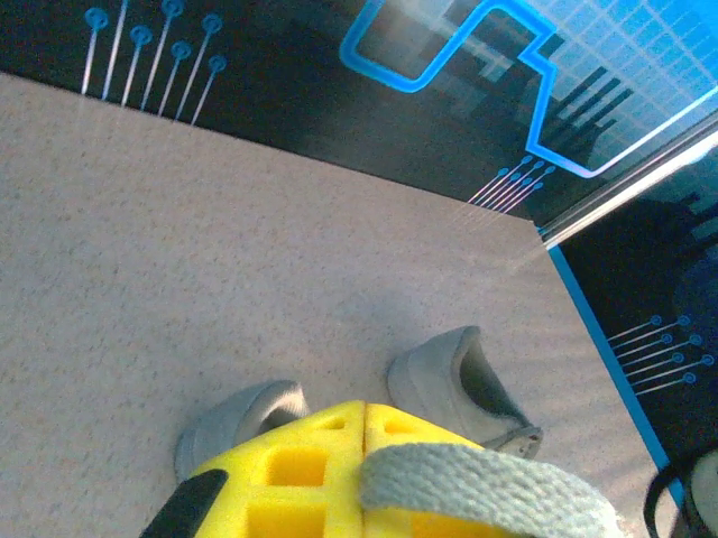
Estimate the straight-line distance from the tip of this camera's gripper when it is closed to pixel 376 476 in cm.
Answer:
3.2

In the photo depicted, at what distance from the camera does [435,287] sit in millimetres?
621

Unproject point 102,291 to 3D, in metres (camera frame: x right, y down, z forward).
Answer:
(-0.211, 0.019, 0.357)

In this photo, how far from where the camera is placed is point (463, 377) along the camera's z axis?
441 millimetres

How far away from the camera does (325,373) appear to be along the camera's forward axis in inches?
17.36

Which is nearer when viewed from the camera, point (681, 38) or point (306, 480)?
point (306, 480)

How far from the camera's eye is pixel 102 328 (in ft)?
1.123

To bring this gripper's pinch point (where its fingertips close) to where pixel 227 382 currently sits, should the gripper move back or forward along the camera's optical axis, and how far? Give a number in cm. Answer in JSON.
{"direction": "forward", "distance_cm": 28.5}

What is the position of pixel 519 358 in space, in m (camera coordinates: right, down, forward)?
(0.240, 0.134, 0.650)

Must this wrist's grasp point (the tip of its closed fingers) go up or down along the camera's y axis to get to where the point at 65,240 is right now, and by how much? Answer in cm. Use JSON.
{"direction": "up", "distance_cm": 5.8}

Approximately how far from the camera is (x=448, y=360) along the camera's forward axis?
41.8 cm

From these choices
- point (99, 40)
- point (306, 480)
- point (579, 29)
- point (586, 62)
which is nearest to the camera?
point (306, 480)

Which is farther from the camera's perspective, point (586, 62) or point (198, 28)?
point (586, 62)

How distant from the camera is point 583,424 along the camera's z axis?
2.159 ft

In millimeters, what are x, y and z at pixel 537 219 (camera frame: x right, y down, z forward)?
(384, -106, 934)

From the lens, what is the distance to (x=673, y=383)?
2.544 feet

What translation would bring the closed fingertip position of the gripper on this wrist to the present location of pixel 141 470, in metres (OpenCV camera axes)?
(-0.157, 0.110, 0.217)

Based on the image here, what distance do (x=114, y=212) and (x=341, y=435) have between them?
401 mm

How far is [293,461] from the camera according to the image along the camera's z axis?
0.072 m

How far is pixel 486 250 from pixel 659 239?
1.165 ft

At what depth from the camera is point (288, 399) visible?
11.18 inches

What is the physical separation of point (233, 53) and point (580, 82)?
0.473 metres

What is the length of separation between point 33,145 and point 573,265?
0.951 meters

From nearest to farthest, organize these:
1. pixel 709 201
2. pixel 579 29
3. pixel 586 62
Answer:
pixel 579 29 → pixel 586 62 → pixel 709 201

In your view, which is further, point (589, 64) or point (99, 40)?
point (589, 64)

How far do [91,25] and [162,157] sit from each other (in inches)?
5.08

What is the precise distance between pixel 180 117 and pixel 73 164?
0.141m
